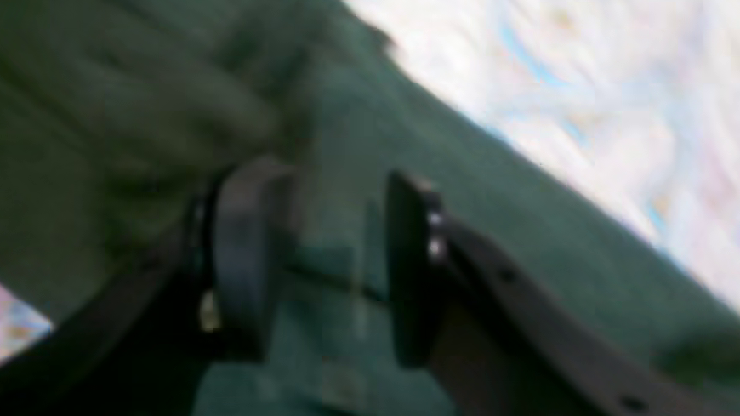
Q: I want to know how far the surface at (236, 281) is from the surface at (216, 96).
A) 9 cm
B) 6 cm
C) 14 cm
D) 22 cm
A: A
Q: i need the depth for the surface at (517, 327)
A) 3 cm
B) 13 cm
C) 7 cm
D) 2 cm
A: C
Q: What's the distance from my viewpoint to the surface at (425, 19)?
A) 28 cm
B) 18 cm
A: B
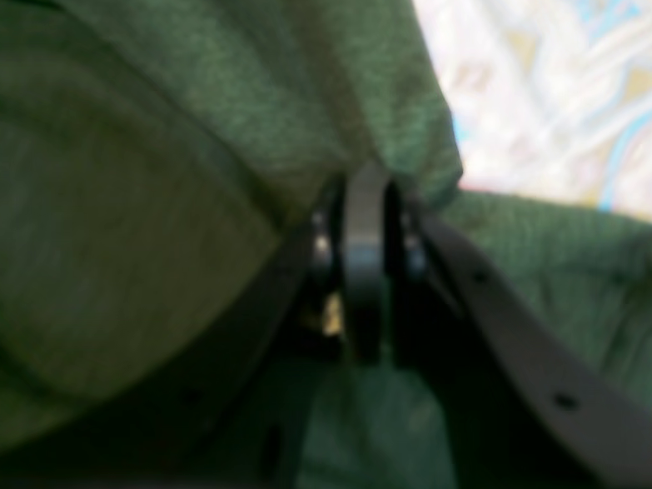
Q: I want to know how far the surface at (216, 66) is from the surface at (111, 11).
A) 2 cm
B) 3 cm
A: B
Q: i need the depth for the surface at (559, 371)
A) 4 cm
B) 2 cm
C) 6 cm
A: C
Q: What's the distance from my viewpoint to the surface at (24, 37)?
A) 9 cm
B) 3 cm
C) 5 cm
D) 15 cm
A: D
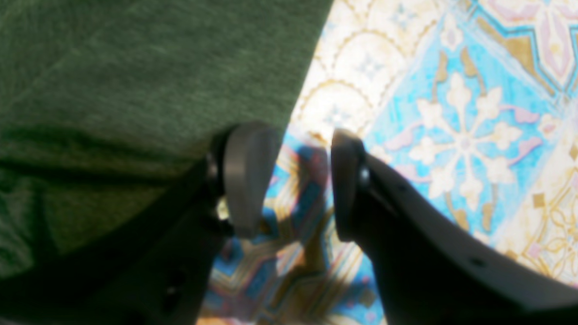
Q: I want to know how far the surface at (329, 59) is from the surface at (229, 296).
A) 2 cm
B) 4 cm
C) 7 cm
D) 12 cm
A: D
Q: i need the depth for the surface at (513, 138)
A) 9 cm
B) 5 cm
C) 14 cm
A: C
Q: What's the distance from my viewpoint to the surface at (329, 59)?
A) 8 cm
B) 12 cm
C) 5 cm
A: B
